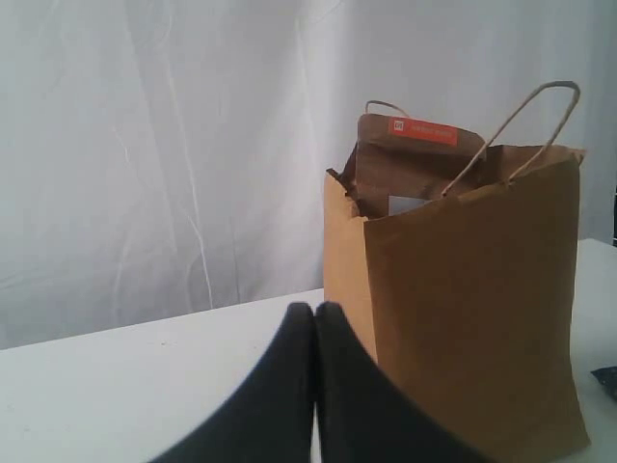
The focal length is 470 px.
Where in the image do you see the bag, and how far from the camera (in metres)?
(473,299), 0.291 metres

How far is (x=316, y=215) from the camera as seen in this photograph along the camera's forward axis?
2.680ft

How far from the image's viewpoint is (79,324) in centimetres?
75.6

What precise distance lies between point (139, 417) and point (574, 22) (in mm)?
912

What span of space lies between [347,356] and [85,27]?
0.691m

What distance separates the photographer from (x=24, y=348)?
2.130 ft

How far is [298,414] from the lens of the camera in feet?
0.234

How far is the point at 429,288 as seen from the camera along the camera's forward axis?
0.272 meters

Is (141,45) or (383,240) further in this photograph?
(141,45)

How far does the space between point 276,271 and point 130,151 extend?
30.7cm

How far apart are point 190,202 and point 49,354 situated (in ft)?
0.924

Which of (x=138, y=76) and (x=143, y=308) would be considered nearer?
(x=138, y=76)

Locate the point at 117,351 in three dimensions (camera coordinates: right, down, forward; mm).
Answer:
(-250, 187, 629)

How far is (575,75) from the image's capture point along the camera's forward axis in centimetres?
87.4

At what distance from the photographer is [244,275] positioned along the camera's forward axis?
81.2 cm

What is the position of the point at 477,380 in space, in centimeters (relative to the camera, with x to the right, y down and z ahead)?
(11.4, 11.5, 32.1)

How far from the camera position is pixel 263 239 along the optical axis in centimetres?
80.4

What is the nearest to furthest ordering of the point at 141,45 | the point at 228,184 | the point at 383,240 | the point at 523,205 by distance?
the point at 383,240
the point at 523,205
the point at 141,45
the point at 228,184
